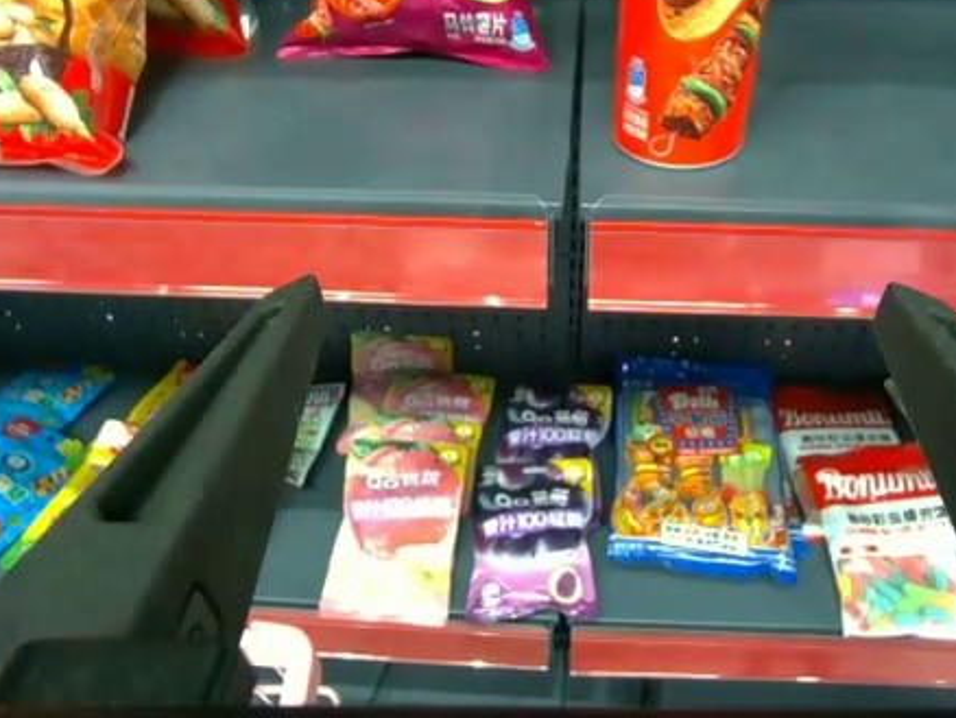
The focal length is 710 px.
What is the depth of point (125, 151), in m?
0.352
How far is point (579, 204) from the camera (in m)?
0.318
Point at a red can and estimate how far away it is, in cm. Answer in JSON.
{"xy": [695, 42], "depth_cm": 29.8}
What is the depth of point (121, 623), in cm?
6.3
